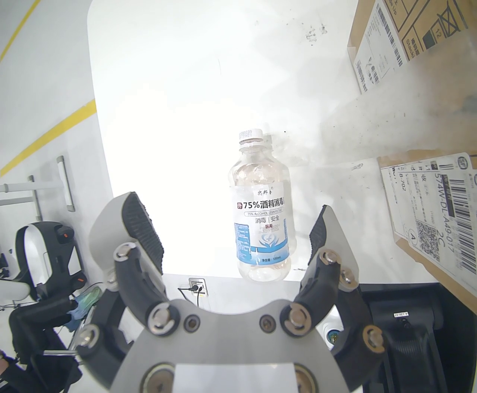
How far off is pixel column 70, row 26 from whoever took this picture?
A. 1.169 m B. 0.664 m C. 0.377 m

A. 1.169 m

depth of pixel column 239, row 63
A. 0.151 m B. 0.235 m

B. 0.235 m

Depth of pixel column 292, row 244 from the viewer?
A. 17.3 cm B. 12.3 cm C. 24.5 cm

C. 24.5 cm

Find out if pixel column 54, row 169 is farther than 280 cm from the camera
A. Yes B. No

B. No

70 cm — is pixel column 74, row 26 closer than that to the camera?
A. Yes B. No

B. No

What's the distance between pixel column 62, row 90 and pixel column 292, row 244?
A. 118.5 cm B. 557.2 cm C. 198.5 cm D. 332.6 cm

C. 198.5 cm

